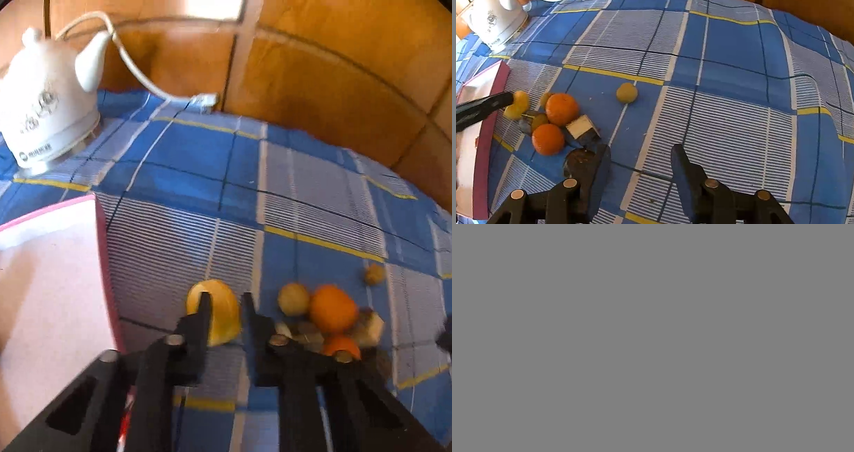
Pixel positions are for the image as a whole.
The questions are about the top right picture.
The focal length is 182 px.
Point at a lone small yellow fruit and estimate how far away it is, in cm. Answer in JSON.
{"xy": [627, 92], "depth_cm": 21.0}
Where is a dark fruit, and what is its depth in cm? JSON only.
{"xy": [575, 161], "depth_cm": 16.9}
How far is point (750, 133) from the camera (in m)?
0.171
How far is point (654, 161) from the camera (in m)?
0.178
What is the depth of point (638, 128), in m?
0.201
